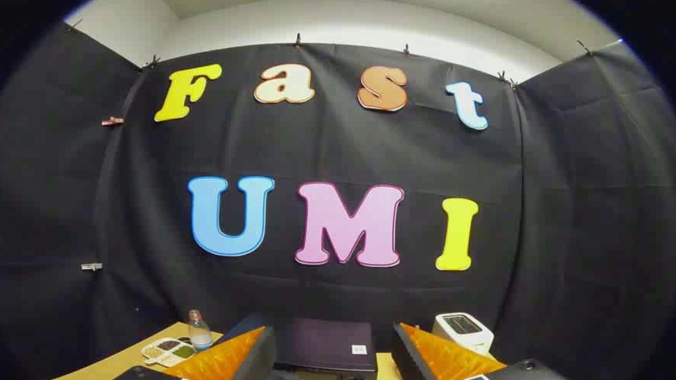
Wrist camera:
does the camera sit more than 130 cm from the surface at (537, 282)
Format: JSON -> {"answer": false}
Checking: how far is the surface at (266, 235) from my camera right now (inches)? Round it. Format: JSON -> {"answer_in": 32}
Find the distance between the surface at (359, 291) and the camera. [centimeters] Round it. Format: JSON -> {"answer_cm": 79}
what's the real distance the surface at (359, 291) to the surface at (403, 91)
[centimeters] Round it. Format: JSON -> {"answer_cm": 86}
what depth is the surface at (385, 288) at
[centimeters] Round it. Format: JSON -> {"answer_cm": 79}
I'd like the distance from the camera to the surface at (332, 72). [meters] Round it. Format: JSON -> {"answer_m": 0.88}
